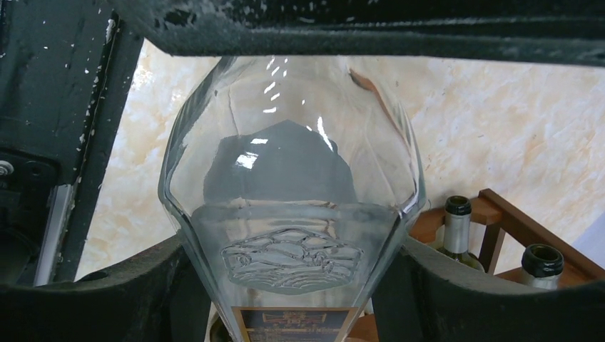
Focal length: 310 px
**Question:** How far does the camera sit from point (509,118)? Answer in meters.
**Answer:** The depth is 0.362m.

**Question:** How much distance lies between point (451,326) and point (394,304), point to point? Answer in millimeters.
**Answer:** They're about 40mm apart.

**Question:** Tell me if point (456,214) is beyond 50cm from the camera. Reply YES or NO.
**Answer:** NO

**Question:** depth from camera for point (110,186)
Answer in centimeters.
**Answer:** Maybe 29.1cm.

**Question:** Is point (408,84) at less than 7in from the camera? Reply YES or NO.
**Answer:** NO

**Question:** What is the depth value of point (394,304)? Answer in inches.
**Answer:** About 4.0in.

